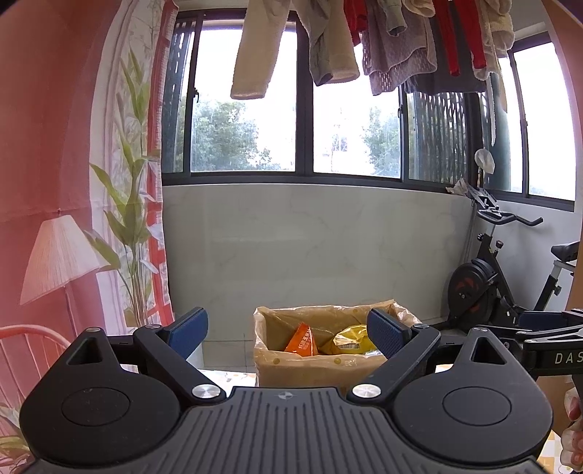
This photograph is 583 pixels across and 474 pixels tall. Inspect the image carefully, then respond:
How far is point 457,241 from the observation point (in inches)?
70.69

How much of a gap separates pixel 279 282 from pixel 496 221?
1.324 meters

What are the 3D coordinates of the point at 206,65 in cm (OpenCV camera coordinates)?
(-50.7, -116.4, 141.8)

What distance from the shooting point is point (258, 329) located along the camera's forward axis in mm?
459

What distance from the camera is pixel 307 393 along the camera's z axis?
60mm

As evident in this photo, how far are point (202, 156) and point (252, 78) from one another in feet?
2.051

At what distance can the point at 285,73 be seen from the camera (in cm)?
152.6

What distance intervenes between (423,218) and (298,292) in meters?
0.994

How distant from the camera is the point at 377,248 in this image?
169.7cm

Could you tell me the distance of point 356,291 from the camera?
173.5 centimetres

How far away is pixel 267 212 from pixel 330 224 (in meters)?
0.382

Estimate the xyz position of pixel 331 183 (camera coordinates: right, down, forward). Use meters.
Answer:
(0.290, -0.400, 1.684)

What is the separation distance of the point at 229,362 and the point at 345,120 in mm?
1754

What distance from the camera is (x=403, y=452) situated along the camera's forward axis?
39 mm

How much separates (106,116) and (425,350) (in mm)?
664

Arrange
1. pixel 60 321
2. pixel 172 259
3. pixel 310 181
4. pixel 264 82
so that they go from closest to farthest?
1. pixel 60 321
2. pixel 264 82
3. pixel 172 259
4. pixel 310 181

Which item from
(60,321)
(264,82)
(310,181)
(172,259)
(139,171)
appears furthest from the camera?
(310,181)

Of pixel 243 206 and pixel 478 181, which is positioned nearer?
pixel 243 206

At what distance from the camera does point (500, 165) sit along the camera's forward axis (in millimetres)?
1592

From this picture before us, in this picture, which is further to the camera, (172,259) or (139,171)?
(172,259)

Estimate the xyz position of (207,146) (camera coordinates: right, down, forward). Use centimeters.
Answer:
(-48.4, -62.2, 156.1)

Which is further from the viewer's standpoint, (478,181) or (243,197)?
(478,181)

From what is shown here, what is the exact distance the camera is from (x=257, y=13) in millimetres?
1015
